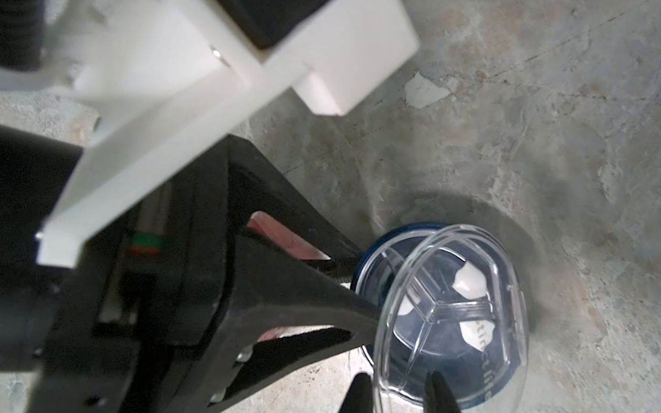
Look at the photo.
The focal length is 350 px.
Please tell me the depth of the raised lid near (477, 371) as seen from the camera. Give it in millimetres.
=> It's about 148 mm away.
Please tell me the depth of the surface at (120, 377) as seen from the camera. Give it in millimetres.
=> It's about 74 mm away.
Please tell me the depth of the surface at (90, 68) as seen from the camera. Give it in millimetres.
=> It's about 85 mm away.
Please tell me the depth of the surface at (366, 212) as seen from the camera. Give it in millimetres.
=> It's about 173 mm away.
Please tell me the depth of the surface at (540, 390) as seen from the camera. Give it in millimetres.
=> It's about 143 mm away.
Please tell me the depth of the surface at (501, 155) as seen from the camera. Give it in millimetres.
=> It's about 143 mm away.
